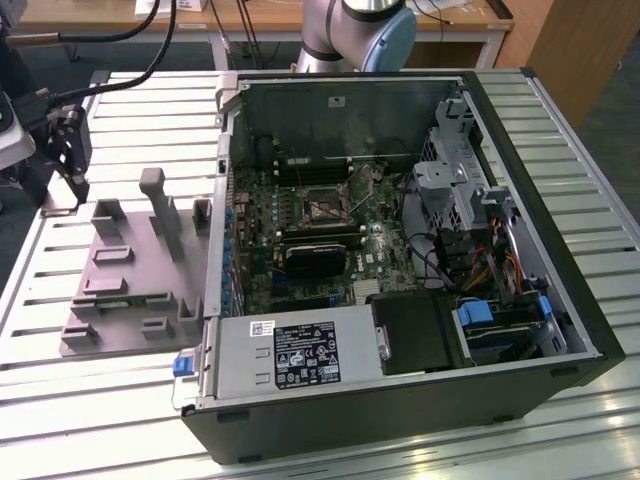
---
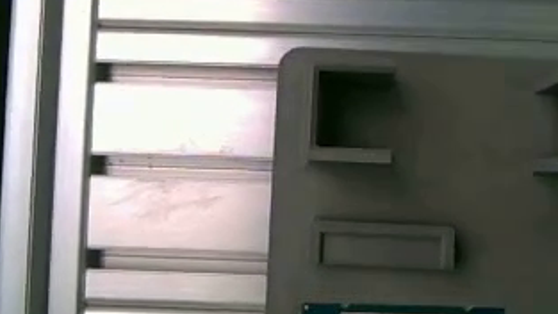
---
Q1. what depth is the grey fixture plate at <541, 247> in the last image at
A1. 29.5 cm

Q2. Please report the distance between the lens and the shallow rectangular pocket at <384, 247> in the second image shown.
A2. 28.4 cm

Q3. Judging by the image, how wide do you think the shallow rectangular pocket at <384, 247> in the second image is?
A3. 1.8 cm

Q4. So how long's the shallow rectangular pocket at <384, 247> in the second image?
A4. 5.5 cm

